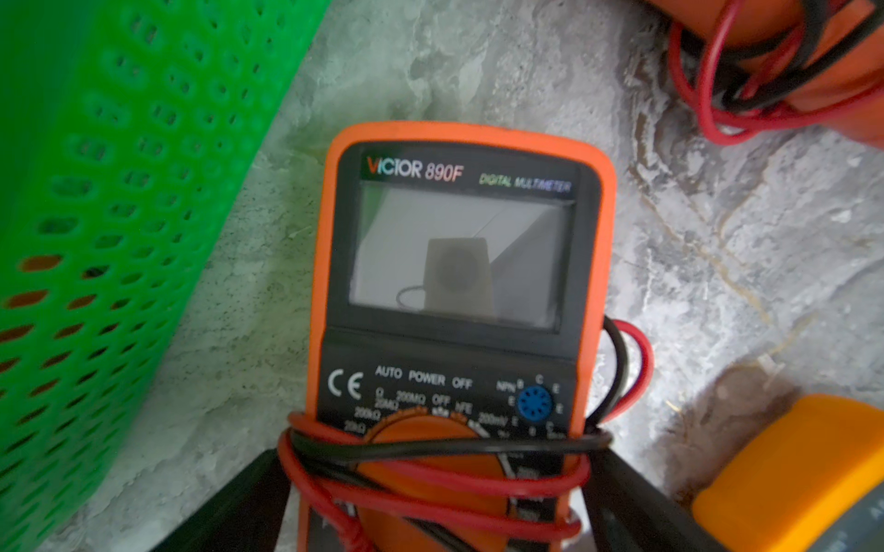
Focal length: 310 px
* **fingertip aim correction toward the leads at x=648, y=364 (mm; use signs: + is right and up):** 78, 12
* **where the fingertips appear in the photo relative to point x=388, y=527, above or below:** above
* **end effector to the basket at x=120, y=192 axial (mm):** 13
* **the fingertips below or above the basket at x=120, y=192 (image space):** below
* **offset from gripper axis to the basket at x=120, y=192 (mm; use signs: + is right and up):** -75, 73
